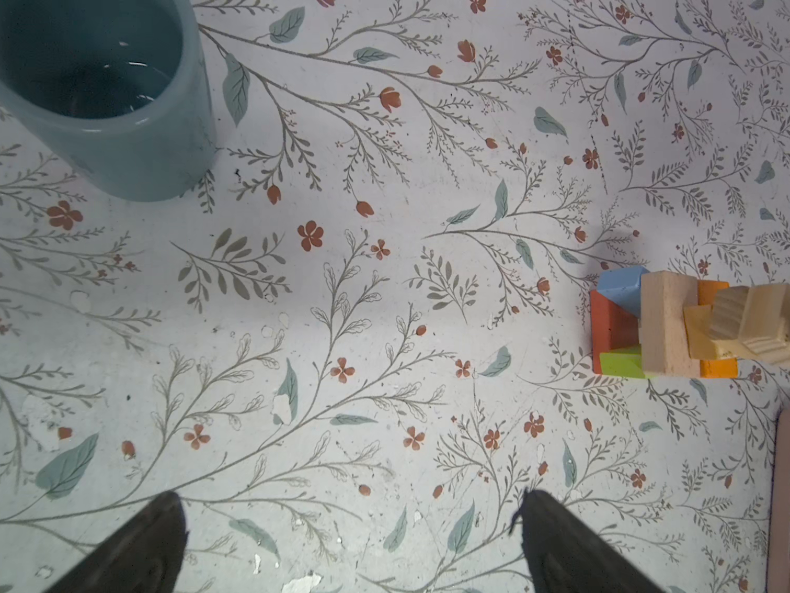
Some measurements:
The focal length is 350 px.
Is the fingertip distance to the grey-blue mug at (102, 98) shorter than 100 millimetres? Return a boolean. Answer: False
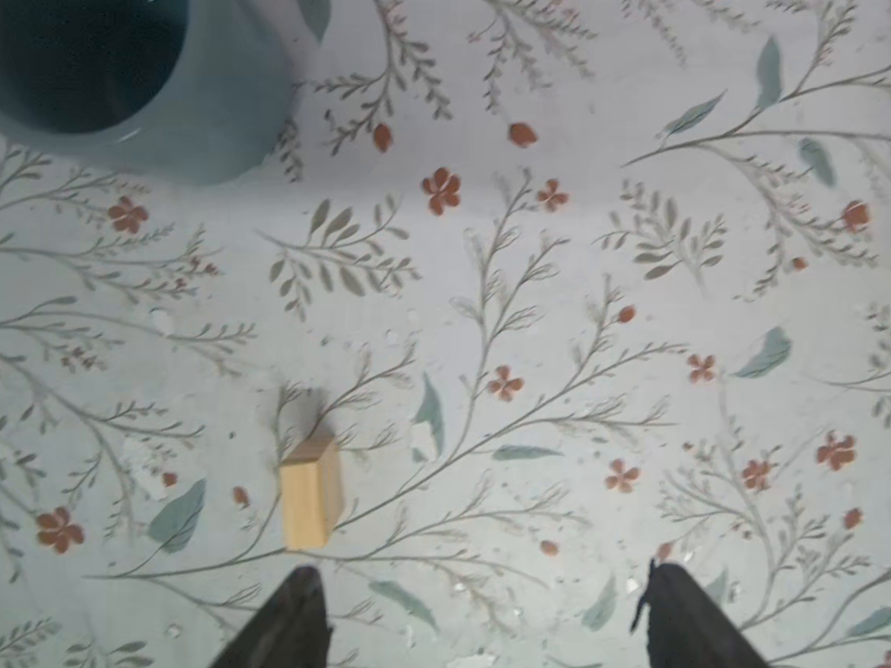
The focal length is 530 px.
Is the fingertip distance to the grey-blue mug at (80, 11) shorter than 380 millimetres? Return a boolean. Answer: True
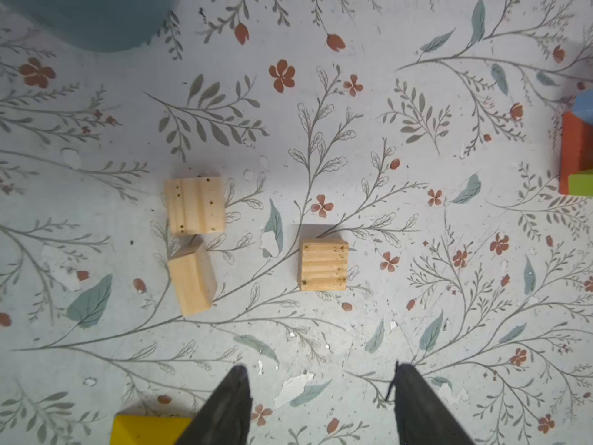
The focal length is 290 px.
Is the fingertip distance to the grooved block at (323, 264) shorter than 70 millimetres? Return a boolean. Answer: False
